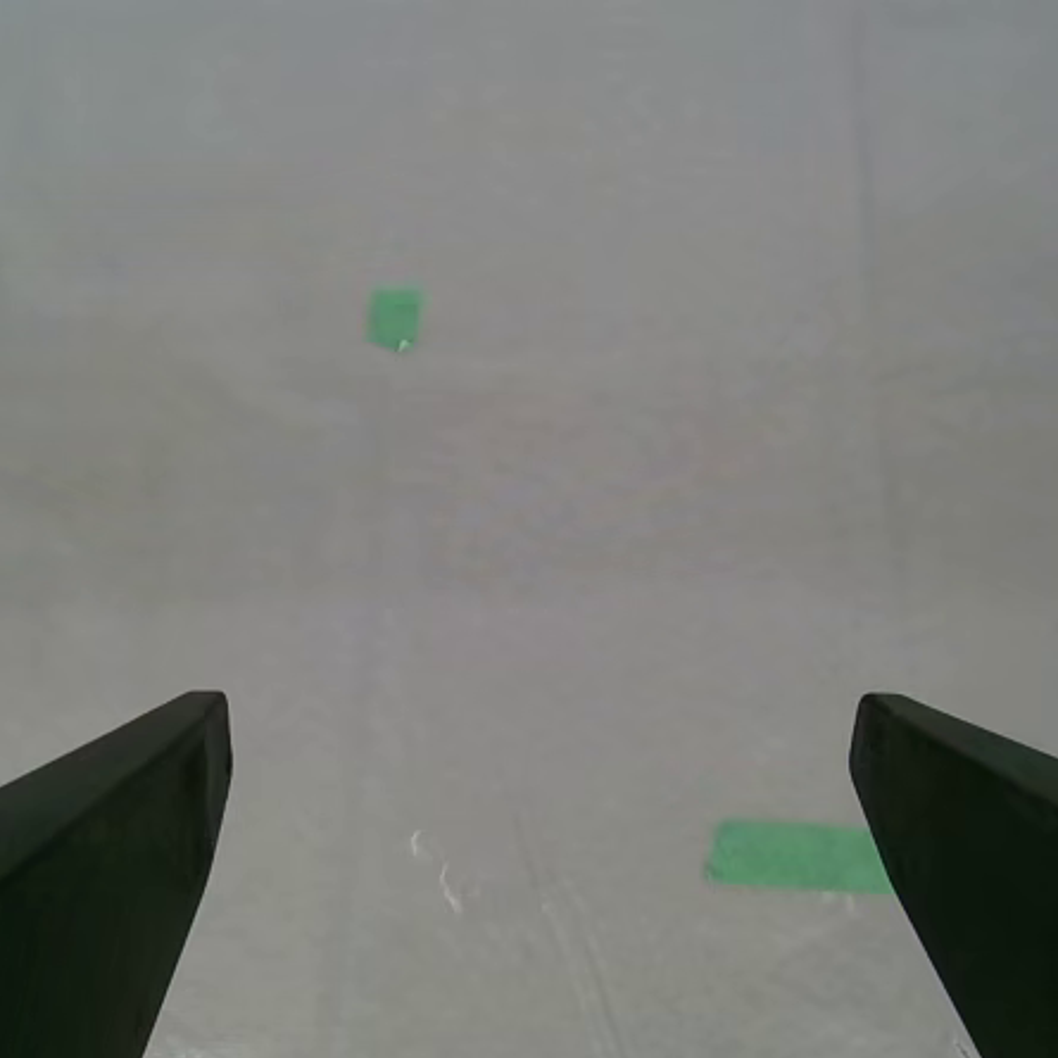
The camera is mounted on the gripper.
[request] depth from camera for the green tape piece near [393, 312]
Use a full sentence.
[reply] As far as I can tell, the green tape piece near [393, 312] is 0.347 m from the camera.
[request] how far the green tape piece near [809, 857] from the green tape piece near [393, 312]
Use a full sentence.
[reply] Going straight from the green tape piece near [809, 857] to the green tape piece near [393, 312] covers 0.234 m.
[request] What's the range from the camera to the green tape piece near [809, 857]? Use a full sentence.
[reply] Relative to the camera, the green tape piece near [809, 857] sits at a depth of 0.274 m.
